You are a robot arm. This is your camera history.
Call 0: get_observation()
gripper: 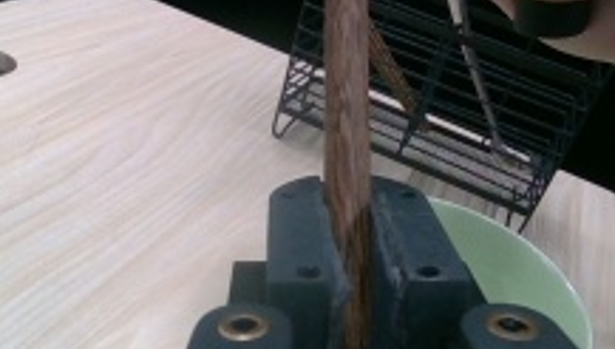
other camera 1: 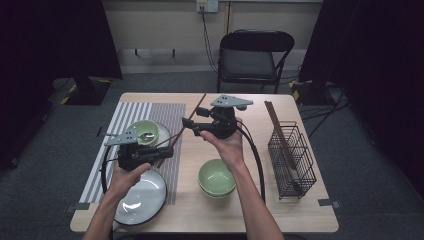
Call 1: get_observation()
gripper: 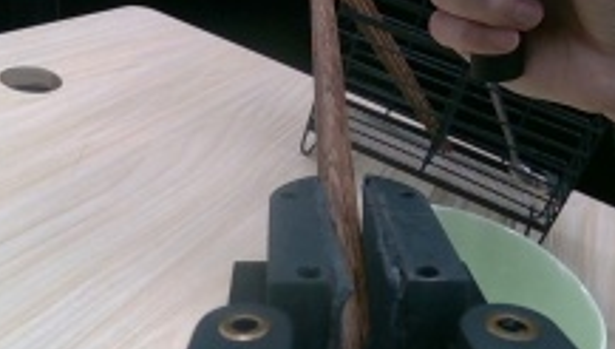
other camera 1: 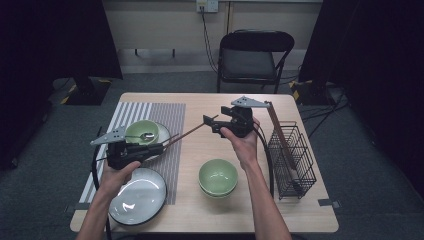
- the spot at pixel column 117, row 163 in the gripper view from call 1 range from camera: 17 inches.
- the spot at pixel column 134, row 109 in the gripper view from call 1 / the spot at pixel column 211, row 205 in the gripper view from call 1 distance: 6 inches.
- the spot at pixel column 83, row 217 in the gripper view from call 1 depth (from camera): 15 inches.
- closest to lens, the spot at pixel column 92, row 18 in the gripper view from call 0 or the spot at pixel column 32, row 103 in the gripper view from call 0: The spot at pixel column 32, row 103 in the gripper view from call 0.
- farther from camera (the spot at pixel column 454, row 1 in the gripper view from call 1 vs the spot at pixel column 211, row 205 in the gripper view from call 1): The spot at pixel column 211, row 205 in the gripper view from call 1.
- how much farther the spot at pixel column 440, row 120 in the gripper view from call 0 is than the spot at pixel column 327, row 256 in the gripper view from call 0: 19 inches.
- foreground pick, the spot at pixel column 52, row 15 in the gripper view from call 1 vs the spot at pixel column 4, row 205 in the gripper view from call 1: The spot at pixel column 4, row 205 in the gripper view from call 1.
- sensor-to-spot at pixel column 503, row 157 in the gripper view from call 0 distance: 21 inches.
